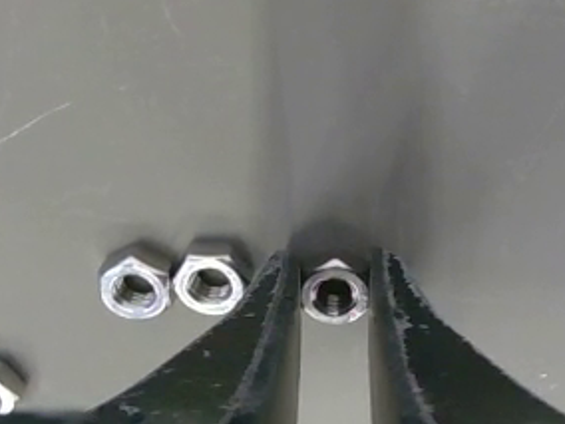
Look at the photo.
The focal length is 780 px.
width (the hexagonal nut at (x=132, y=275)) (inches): 0.5
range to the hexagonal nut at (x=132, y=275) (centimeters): 15.3
